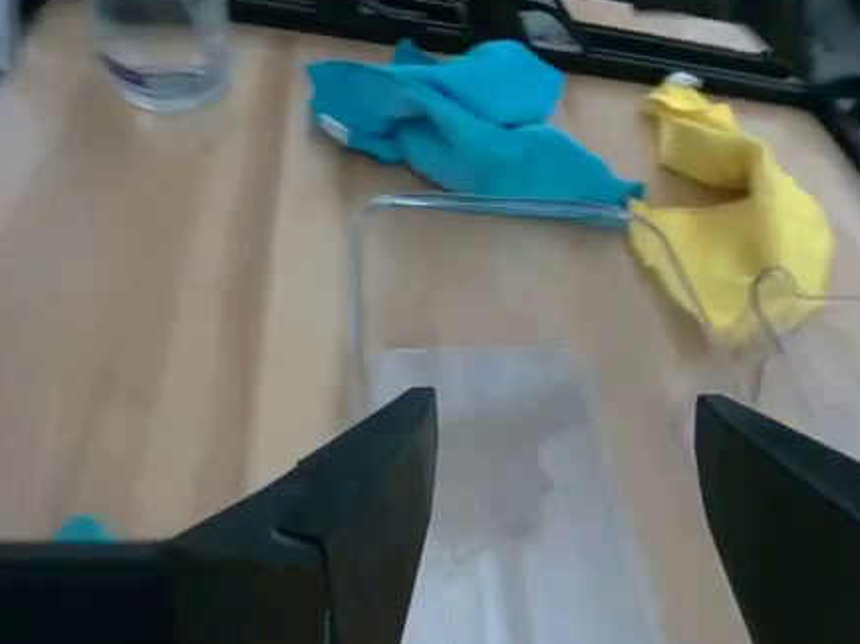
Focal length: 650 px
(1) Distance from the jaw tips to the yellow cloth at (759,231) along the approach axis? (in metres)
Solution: 0.333 m
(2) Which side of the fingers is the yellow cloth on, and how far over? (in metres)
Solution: 0.158 m to the right
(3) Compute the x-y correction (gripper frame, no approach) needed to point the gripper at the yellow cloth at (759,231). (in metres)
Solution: 0.158 m to the right / 0.054 m down
